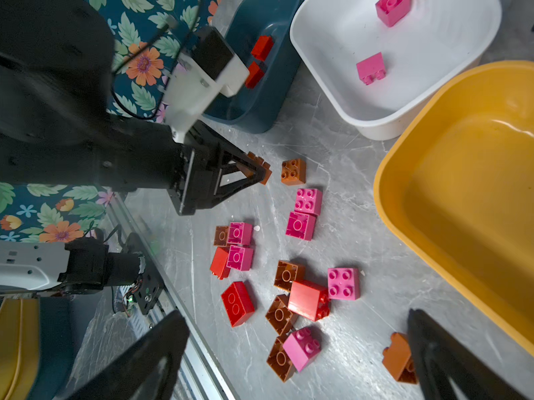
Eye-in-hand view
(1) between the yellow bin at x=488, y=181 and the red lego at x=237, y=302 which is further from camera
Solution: I think the red lego.
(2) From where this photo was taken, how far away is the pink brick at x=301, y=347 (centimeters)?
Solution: The pink brick at x=301, y=347 sits about 25.2 centimeters away.
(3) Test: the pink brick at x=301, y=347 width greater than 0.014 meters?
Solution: Yes
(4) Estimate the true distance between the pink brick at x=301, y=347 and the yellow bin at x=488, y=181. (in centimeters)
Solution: Straight line: 25.3 centimeters.
